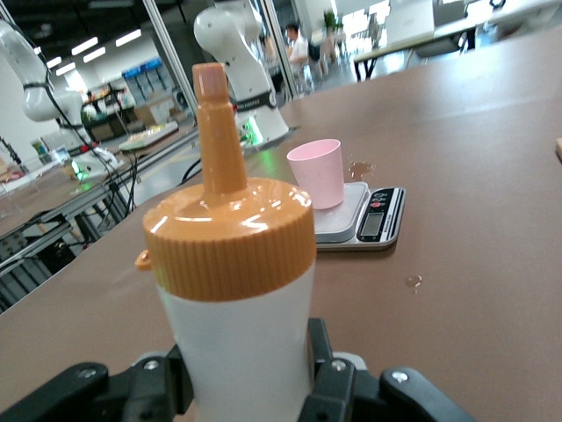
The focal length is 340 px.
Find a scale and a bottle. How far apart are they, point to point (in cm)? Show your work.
Scale: pixel (364, 220), depth ≈ 46.2 cm
Bottle: pixel (230, 290), depth ≈ 8.3 cm
Gap across the image ≈ 12.4 cm
Depth gap = 46.2 − 8.3 = 37.9 cm
Total distance = √(gap across the image² + depth gap²) = √(12.4² + 37.9²) = 39.9 cm
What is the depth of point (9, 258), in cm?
119.9
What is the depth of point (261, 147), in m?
1.06
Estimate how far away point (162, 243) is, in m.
0.08
